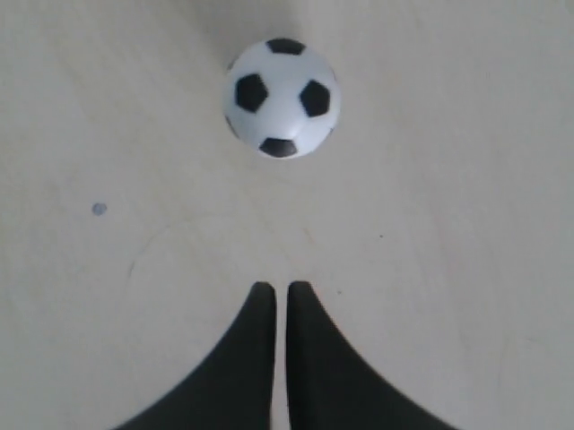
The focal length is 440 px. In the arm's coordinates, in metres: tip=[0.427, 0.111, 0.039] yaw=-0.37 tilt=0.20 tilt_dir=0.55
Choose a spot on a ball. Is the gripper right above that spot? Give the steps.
Ball: at (282, 94)
Spot straight below the gripper: (267, 260)
Offset right in the picture ≈ -0.001 m
Offset up in the picture ≈ 0.059 m
Picture right, in the arm's axes = (cos(yaw), sin(yaw)) = (cos(-0.37), sin(-0.37)) = (0.932, -0.362)
Picture up, in the arm's axes = (-sin(yaw), cos(yaw)) = (0.362, 0.932)
Move = offset right × picture right + offset up × picture up = -0.001 × (0.932, -0.362) + 0.059 × (0.362, 0.932) = (0.020, 0.055) m
New position = tip + move = (0.427, 0.111) + (0.020, 0.055) = (0.447, 0.166) m
Distance to move = √(0.020² + 0.055²) = 0.059 m
Lined up (within 0.02 m)? 0.059 ≥ 0.02, so no
